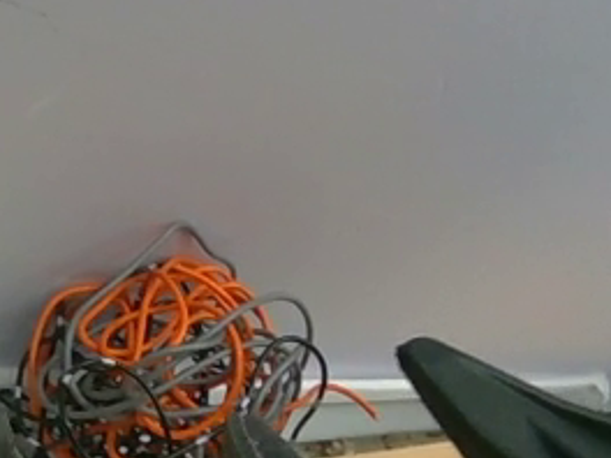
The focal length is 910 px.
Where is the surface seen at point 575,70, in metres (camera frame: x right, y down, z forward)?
(0.066, -0.038, 0.245)

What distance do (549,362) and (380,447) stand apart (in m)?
0.232

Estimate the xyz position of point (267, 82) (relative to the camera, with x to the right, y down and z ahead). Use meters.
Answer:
(-0.008, -0.029, 0.188)

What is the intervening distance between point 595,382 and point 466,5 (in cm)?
55.3

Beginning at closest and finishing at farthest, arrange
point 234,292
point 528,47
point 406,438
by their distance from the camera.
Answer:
point 528,47 → point 234,292 → point 406,438

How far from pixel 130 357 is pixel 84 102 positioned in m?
0.072

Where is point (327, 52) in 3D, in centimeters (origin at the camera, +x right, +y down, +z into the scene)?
(0.4, -3.5, 18.8)

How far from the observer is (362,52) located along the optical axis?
19.4cm

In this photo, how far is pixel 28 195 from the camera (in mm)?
183

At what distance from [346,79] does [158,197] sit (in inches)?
1.92

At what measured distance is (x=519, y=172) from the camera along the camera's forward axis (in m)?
0.288

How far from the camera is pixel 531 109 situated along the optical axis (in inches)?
9.93

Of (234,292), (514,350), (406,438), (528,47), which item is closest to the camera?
(528,47)

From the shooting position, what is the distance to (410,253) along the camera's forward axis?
309mm

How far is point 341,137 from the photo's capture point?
22.1 centimetres

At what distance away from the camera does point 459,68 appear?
21.8 centimetres

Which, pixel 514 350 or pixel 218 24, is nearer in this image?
pixel 218 24

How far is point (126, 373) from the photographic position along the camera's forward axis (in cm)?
21.1

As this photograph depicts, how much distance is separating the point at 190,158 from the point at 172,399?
62 mm

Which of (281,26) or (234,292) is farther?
(234,292)

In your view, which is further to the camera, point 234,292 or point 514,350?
point 514,350

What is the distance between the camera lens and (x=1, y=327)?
0.225m

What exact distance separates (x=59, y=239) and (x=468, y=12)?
100mm
